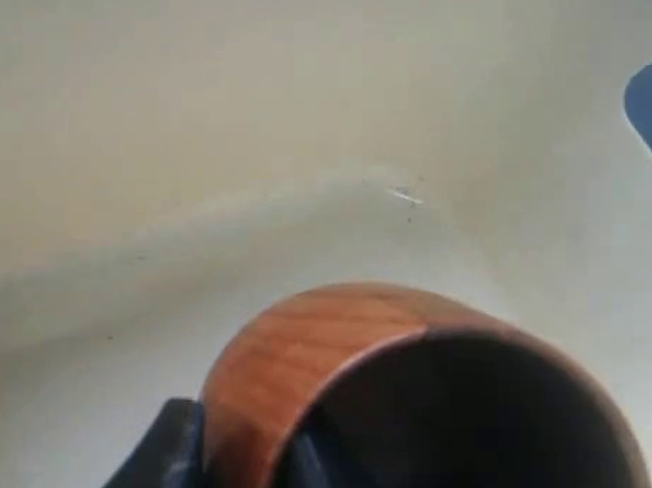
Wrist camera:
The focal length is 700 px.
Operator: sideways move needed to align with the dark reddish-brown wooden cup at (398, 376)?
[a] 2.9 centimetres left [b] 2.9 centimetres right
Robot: b
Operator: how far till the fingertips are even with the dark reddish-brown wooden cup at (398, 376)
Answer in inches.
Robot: 0.5 inches.
